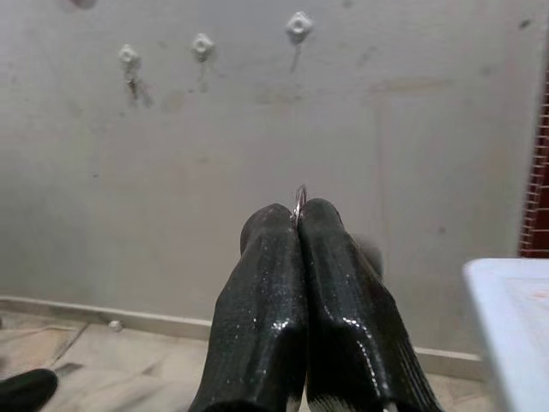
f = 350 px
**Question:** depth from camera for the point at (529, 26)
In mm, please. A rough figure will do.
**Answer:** 637

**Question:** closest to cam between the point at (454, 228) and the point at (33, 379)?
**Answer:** point at (33, 379)

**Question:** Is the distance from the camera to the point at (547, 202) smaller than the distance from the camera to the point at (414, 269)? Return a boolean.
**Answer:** True

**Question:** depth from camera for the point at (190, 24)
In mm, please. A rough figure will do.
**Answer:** 834

